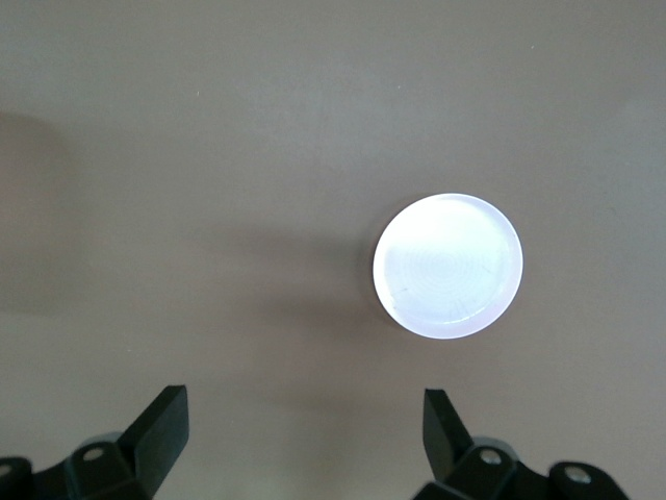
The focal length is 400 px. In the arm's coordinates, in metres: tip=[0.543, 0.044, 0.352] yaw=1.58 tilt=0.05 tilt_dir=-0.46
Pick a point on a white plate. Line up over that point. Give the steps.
White plate: at (447, 268)
Going straight down, the gripper lands at: (331, 252)
Error right in the picture ≈ 0.149 m
Error up in the picture ≈ -0.020 m
Picture right, in the arm's axes = (cos(yaw), sin(yaw)) = (cos(1.58), sin(1.58)) = (-0.009, 1.000)
Picture up, in the arm's axes = (-sin(yaw), cos(yaw)) = (-1.000, -0.009)
Move = error right × picture right + error up × picture up = 0.149 × (-0.009, 1.000) + (-0.020) × (-1.000, -0.009) = (0.019, 0.149) m
New position = tip + move = (0.543, 0.044) + (0.019, 0.149) = (0.562, 0.193) m
Length of the move = √(0.019² + 0.149²) = 0.150 m
Lined up already (within 0.02 m)? 0.150 ≥ 0.02, so no
